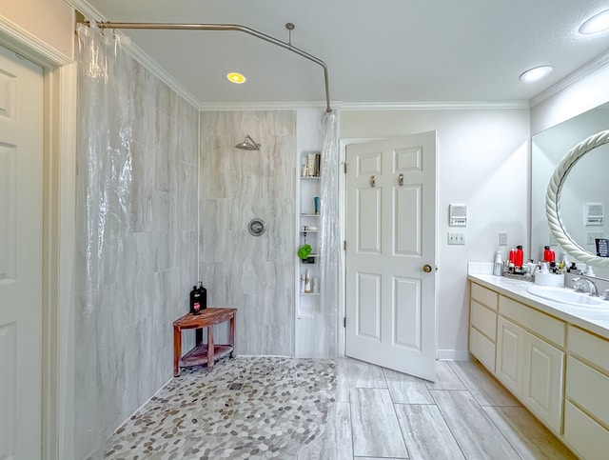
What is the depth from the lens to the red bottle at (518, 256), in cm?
225.0
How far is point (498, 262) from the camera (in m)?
2.309
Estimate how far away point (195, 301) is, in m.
2.297
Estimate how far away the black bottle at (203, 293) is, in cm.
237.5
